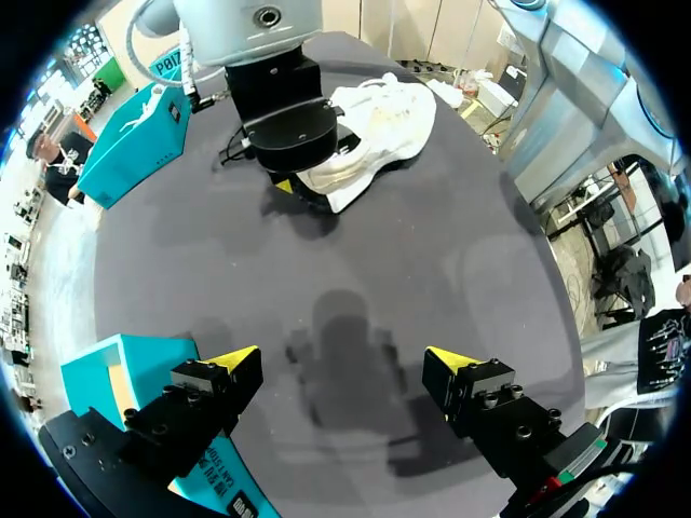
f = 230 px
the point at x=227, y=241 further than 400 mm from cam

no

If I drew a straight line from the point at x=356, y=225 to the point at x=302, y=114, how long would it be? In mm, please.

193 mm

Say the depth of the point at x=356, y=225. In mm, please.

321 mm

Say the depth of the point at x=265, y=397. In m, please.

0.251 m

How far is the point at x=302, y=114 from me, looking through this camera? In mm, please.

143 mm

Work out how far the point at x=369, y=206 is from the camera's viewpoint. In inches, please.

13.0 in

